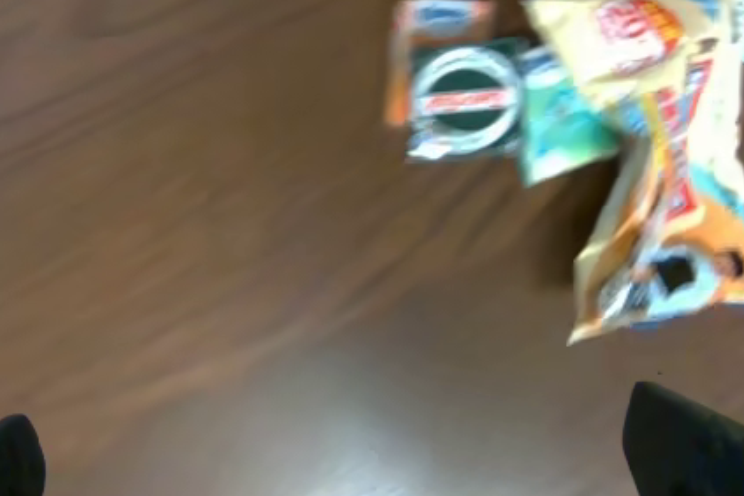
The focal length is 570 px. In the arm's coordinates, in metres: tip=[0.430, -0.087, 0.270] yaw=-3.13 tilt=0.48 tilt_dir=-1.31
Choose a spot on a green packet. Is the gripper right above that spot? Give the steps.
Green packet: pixel (572, 141)
Where the gripper would land: (372, 309)
Offset right in the image: about 0.117 m
Offset up in the image: about 0.102 m
Image right, in the arm's axes = (cos(yaw), sin(yaw)) = (cos(-3.13), sin(-3.13)) = (-1.000, -0.012)
Image up, in the arm's axes = (-sin(yaw), cos(yaw)) = (0.012, -1.000)
Move = offset right * image right + offset up * image up = 0.117 * (-1.000, -0.012) + 0.102 * (0.012, -1.000) = (-0.116, -0.103) m
Goal = tip + move = (0.430, -0.087) + (-0.116, -0.103) = (0.314, -0.190) m
Length of the move = sqrt((-0.116)^2 + (-0.103)^2) = 0.155 m
Lined up (within 0.02 m)? 0.155 >= 0.02, so no
